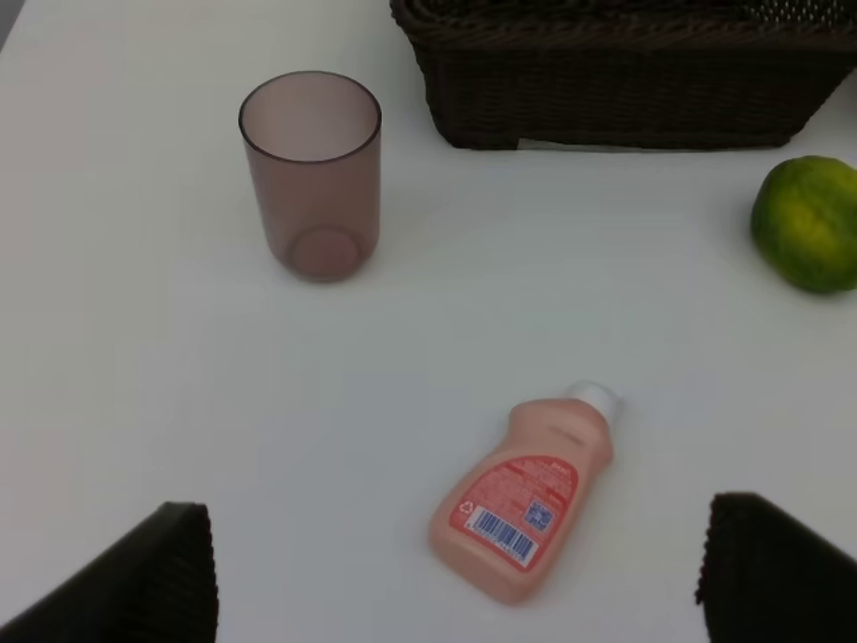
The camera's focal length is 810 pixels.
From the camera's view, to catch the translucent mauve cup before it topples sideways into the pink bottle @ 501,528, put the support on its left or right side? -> right
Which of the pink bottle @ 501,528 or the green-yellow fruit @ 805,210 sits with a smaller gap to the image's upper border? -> the green-yellow fruit
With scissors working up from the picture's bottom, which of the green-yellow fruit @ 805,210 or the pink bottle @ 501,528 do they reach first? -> the pink bottle
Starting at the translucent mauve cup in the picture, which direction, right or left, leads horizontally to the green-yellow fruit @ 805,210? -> right
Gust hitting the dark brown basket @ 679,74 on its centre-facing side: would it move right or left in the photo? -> right
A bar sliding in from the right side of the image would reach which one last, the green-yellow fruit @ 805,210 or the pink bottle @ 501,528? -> the pink bottle
